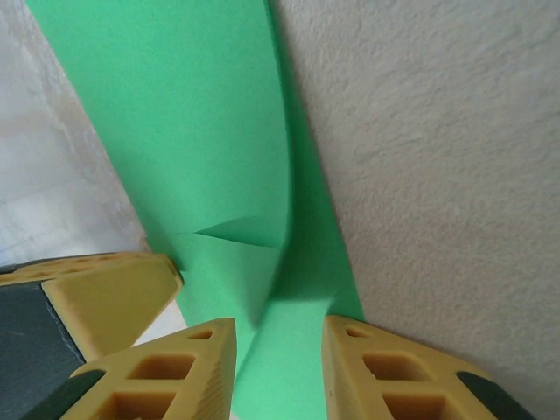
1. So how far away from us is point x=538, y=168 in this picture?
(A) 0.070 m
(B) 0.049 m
B
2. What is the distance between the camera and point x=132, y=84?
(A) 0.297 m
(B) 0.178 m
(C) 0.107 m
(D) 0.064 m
C
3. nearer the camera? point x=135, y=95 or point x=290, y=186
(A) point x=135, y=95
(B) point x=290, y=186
B
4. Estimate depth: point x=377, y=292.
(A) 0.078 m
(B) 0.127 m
A
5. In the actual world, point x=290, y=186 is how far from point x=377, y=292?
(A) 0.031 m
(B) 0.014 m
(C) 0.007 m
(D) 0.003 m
A
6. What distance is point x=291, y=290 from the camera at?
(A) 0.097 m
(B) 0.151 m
A
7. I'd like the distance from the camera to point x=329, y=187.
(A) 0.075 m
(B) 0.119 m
A
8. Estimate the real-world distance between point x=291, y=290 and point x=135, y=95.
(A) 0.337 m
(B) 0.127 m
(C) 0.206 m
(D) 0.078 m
D
